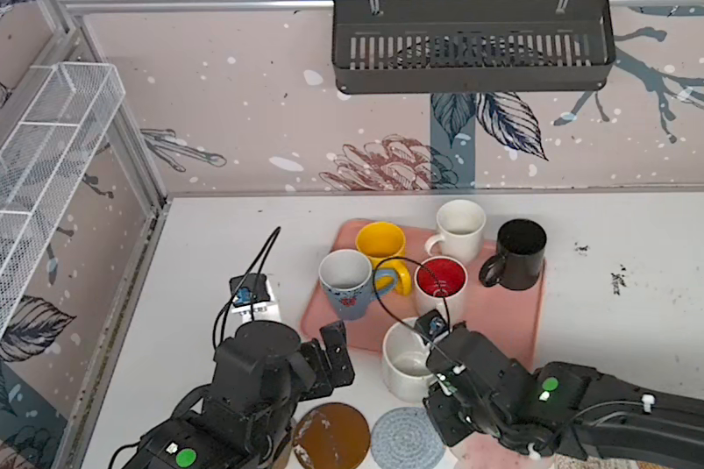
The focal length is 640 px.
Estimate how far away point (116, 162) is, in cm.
116.0
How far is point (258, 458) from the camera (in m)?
0.537
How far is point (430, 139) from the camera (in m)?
1.202
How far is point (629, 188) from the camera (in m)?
1.282
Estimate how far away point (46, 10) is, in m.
0.943
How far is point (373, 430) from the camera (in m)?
0.923
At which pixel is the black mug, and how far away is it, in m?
(517, 261), 1.043 m
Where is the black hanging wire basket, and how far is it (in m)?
(381, 46), 0.963 m
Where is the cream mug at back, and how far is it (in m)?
(460, 223), 1.097 m
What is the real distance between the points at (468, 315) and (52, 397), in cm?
64.7
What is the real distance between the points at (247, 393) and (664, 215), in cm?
92.8
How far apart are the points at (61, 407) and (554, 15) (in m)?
0.956
